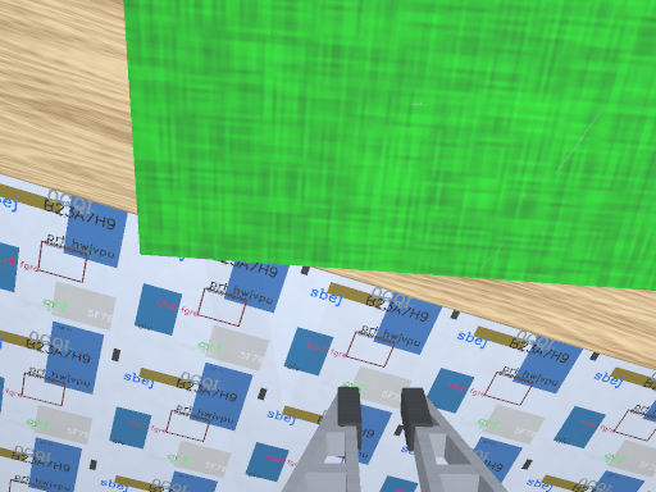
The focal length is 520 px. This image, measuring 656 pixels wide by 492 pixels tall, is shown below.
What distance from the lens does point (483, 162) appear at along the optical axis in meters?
0.299

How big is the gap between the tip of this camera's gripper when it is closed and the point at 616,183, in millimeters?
223

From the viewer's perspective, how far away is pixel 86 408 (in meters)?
1.422

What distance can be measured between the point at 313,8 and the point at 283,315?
1.090 meters

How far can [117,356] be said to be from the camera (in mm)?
1358

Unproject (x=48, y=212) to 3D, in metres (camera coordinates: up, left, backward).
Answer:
(0.079, 0.649, -1.206)

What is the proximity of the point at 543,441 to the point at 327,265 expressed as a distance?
1401 mm

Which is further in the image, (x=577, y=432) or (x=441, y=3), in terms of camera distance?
(x=577, y=432)

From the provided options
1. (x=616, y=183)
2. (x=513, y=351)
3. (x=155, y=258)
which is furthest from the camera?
(x=513, y=351)

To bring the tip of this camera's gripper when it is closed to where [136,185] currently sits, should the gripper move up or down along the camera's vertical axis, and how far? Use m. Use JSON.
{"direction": "up", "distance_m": 0.084}

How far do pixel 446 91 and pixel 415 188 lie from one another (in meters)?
0.057

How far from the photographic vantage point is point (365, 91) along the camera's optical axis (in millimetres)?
284

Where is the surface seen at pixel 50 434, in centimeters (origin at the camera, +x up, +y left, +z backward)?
(-53.0, 77.7, -145.8)

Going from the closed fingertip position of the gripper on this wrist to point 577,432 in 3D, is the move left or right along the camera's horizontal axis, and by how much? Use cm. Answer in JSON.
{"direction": "right", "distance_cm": 68.0}

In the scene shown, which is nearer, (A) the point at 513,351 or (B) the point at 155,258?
(B) the point at 155,258

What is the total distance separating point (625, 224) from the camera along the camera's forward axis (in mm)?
314

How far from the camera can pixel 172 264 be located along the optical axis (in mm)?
1257

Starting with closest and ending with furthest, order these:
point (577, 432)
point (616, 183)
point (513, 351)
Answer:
point (616, 183) < point (513, 351) < point (577, 432)

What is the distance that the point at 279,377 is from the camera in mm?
1383

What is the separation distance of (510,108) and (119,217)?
1.094 m

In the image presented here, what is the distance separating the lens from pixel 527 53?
0.277 metres

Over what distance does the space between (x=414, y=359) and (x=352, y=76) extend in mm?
1167

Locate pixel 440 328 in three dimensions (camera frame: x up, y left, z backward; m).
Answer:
(-0.211, -0.286, -1.325)

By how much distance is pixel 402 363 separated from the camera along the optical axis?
1366 millimetres

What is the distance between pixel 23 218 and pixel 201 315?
46.9 centimetres

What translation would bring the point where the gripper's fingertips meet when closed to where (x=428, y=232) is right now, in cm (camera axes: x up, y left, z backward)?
(5.7, -4.5, -15.0)
